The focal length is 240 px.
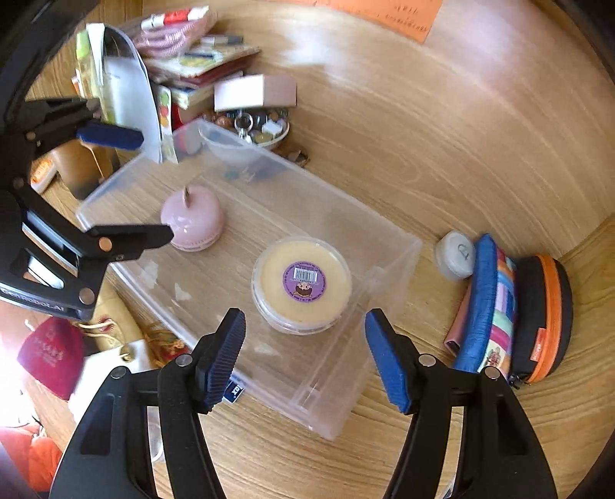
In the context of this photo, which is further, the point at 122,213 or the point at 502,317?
the point at 122,213

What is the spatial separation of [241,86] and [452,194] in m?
0.28

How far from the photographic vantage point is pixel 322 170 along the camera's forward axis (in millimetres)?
325

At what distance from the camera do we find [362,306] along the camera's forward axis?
0.766 feet

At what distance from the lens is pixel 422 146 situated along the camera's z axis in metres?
0.24

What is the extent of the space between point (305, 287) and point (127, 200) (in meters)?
0.25

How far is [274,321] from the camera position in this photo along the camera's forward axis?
0.15m

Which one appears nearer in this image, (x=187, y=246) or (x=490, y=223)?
(x=187, y=246)

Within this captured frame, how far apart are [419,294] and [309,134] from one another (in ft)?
0.83

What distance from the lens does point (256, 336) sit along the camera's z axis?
0.20m

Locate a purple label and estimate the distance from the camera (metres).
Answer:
[302,279], 0.164 metres

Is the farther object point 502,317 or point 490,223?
point 490,223

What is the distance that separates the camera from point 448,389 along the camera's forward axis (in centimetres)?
5.6

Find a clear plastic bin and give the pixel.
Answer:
(307,179)

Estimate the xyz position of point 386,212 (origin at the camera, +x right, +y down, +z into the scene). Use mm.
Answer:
(115, -59, 312)

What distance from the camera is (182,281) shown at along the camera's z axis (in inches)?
8.26

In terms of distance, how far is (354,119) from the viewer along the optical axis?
0.25 meters

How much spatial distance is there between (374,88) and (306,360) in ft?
0.96

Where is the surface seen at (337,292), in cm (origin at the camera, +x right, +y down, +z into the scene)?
(2.4, 2.6, 16.5)
